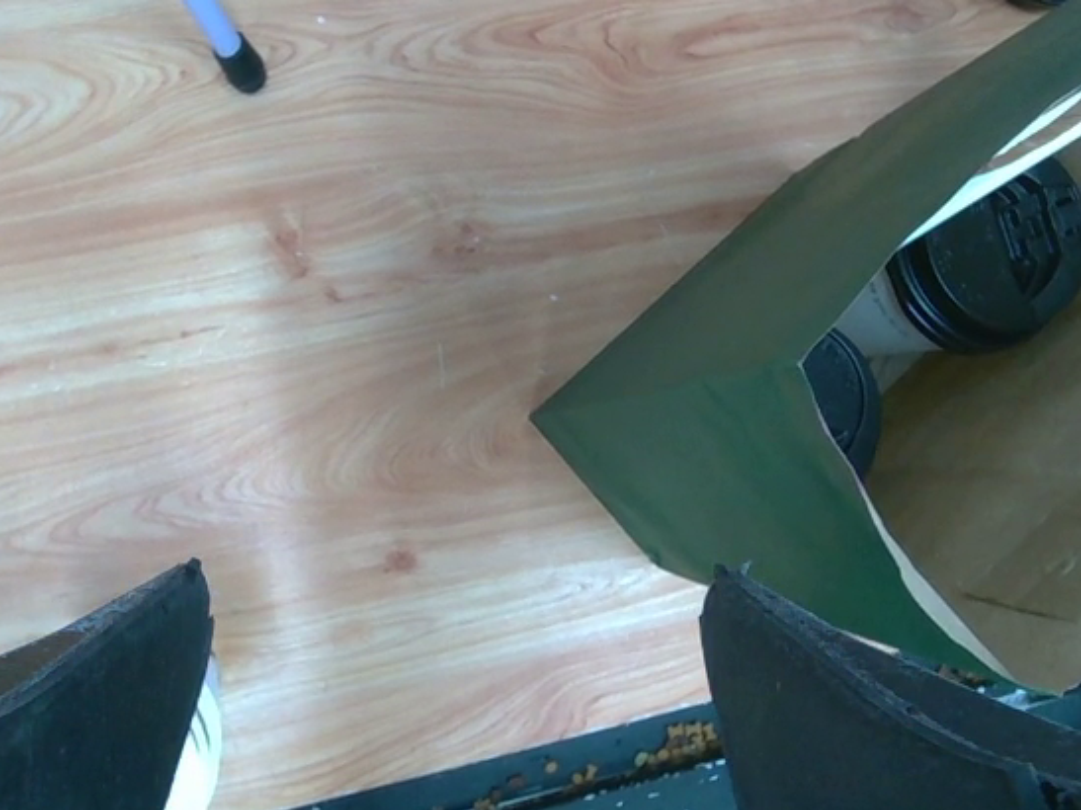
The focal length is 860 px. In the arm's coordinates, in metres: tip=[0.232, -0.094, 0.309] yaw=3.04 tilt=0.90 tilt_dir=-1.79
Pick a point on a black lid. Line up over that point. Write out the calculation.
Black lid: pixel (993, 271)
Where the gripper would land: (372, 515)
Error right in the image ≈ 0.240 m
Error up in the image ≈ 0.105 m
Image right, in the arm's axes = (cos(yaw), sin(yaw)) = (cos(3.04), sin(3.04)) = (-0.995, 0.101)
Image up, in the arm's axes = (-sin(yaw), cos(yaw)) = (-0.101, -0.995)
Move = error right × image right + error up × image up = 0.240 × (-0.995, 0.101) + 0.105 × (-0.101, -0.995) = (-0.249, -0.080) m
Goal = tip + move = (0.232, -0.094) + (-0.249, -0.080) = (-0.017, -0.174) m
Distance to move = √((-0.249)² + (-0.080)²) = 0.262 m
Already lined up (within 0.02 m)? 0.262 ≥ 0.02, so no
